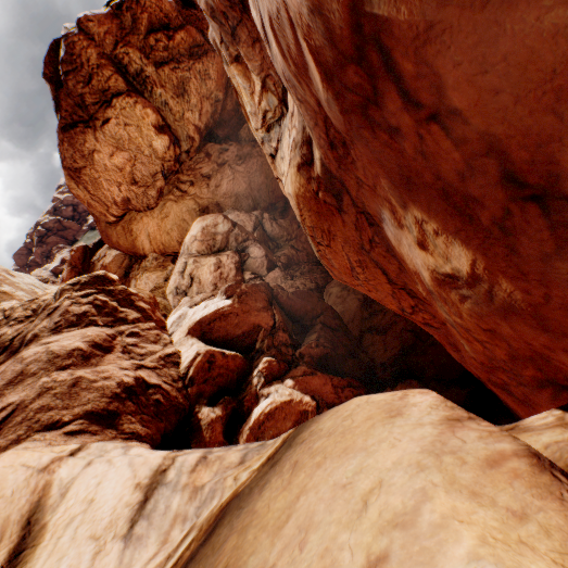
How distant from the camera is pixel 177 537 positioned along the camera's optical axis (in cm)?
332

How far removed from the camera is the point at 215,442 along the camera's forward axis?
1669cm

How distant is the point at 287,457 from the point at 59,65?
4300 cm

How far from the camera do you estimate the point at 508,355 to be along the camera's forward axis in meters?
6.42

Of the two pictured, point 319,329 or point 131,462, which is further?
point 319,329

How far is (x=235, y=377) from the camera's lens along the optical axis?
764 inches

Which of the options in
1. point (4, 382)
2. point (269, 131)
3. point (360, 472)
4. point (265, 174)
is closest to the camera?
point (360, 472)

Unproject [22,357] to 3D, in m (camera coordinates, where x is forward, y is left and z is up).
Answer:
(17.65, 13.03, -3.65)

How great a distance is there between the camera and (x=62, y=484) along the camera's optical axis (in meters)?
4.50

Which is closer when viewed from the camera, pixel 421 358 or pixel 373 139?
pixel 373 139

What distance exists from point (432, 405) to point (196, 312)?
19719mm

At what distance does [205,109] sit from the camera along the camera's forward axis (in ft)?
109

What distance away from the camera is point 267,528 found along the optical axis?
236 cm

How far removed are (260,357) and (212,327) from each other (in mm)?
3396

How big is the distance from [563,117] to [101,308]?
22885 mm

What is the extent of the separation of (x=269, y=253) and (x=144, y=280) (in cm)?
1421

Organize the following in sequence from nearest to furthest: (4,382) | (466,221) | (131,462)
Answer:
(131,462) < (466,221) < (4,382)

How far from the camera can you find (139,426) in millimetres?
15208

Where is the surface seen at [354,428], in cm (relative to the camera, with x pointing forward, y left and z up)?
(305, -62, -125)

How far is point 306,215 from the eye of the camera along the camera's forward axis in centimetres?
1141

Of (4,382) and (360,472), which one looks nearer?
(360,472)

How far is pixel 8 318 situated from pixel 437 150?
2537cm

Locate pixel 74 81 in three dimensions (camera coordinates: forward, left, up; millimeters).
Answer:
(30334, 18372, 17752)
